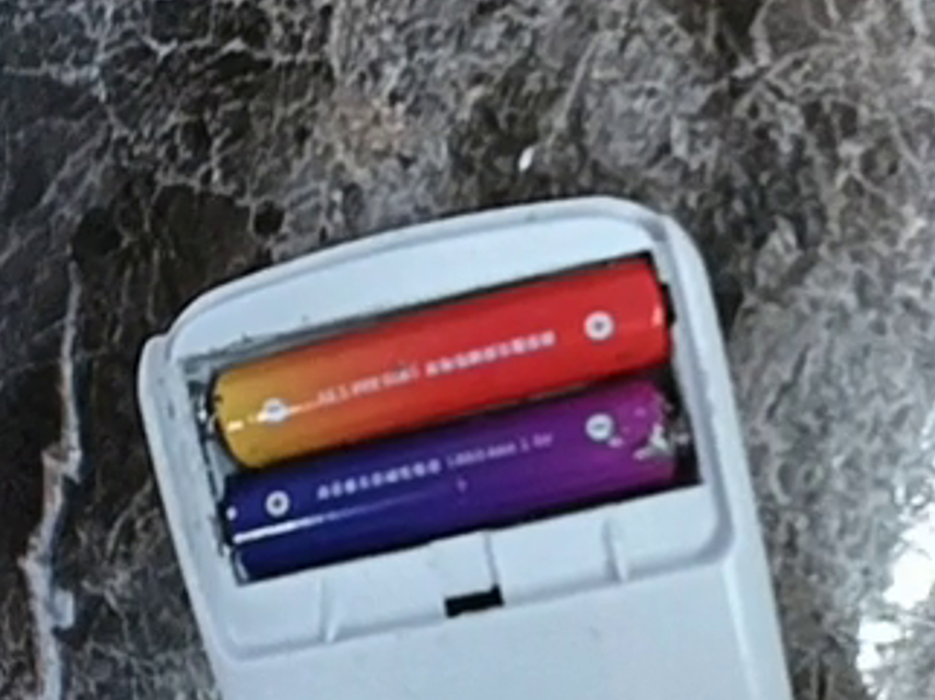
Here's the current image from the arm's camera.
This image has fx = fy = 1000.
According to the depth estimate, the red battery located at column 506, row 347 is 3 inches from the camera.
